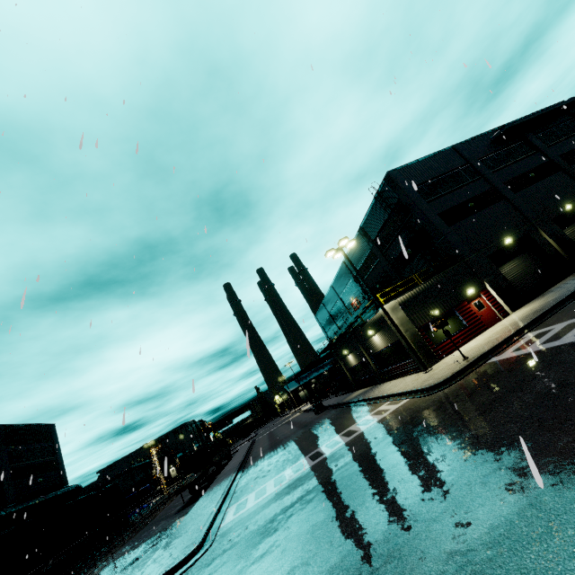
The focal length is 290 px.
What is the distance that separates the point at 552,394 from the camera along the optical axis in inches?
267

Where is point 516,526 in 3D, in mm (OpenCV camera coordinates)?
(3108, 3255, 3908)

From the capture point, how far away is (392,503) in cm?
626

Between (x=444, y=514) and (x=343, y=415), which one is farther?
(x=343, y=415)

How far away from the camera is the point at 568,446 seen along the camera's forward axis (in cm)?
480

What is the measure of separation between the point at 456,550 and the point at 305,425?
29.4 m

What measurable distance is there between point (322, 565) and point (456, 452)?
3838 mm

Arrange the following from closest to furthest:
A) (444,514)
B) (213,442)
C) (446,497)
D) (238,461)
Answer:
(444,514) < (446,497) < (238,461) < (213,442)

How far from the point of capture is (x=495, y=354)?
13.2 metres

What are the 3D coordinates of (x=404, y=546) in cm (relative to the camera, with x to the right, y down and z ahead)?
(195, 430, 477)

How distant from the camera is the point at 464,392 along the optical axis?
35.4ft

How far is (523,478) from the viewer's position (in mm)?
4707

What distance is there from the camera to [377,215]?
29.4 meters

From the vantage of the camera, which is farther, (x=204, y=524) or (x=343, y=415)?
(x=343, y=415)

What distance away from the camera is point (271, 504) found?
1117 cm

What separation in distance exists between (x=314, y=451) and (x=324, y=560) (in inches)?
428

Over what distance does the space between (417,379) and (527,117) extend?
2958cm

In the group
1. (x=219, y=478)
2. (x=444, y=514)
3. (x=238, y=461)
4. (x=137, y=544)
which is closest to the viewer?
(x=444, y=514)

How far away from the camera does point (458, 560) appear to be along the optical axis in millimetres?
3928

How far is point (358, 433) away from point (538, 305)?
13637mm

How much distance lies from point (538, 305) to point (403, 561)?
18916 mm

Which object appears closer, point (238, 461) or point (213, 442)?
point (238, 461)

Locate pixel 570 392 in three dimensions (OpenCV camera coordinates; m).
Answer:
(6.33, 2.34, 6.44)
